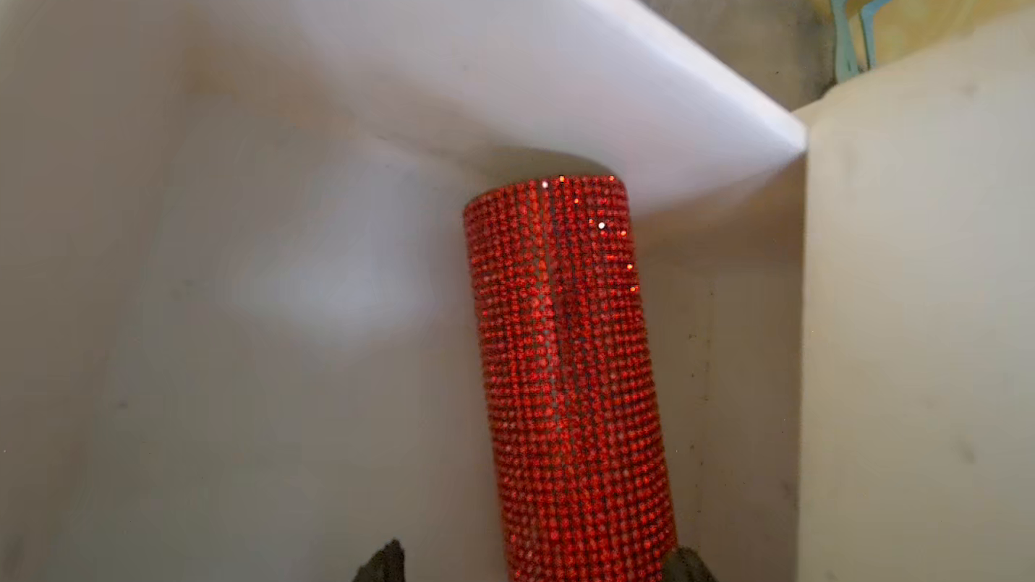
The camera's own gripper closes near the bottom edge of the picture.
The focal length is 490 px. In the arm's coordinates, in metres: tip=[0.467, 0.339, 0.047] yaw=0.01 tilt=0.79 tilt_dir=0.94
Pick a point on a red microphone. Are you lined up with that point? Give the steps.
Red microphone: at (574, 425)
Spot straight below the gripper: (445, 521)
Gap right in the picture ~ 0.009 m
Gap up in the picture ~ 0.027 m
Picture right, in the arm's axes = (cos(yaw), sin(yaw)) = (cos(0.01), sin(0.01)) = (1.000, 0.010)
Picture up, in the arm's axes = (-sin(yaw), cos(yaw)) = (-0.010, 1.000)
Move = gap right * picture right + gap up * picture up = 0.009 * (1.000, 0.010) + 0.027 * (-0.010, 1.000) = (0.009, 0.027) m
Target = tip + move = (0.467, 0.339) + (0.009, 0.027) = (0.476, 0.366) m
Distance to move = sqrt(0.009**2 + 0.027**2) = 0.028 m
Lined up (within 0.02 m)? 0.028 >= 0.02, so no
